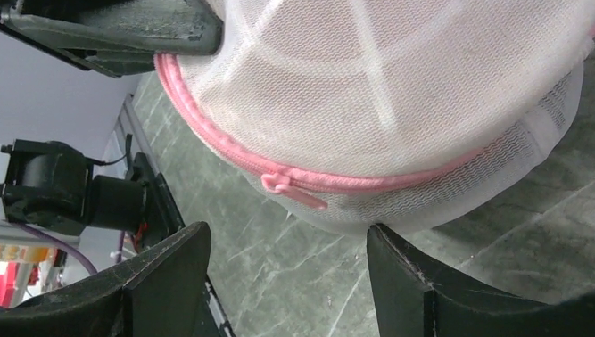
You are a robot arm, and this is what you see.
Query: how far away is point (218, 128) from the camera in this shot
A rough figure will do.
Result: Roughly 14cm from the viewpoint.
Query: Relative to the camera, is point (90, 224) nearer than point (318, 157)? Answer yes or no.
Result: No
Query: Looking at this photo, what's the depth of point (442, 27)? A rough figure will do.
Result: 11cm, roughly.
Query: How far is the laundry bag at (400, 104) from where the picture was taken? A rough figure will do.
Result: The depth is 12cm.
Query: between point (480, 95) and point (248, 322) which is further from camera
Result: Point (248, 322), it's more distant.
Query: What's the camera's distance to point (14, 77)? A rough figure will do.
Result: I'd estimate 61cm.
Query: Let me check the distance from the laundry bag at (400, 104) to point (14, 77). A rough figure will do.
Result: Looks like 69cm.
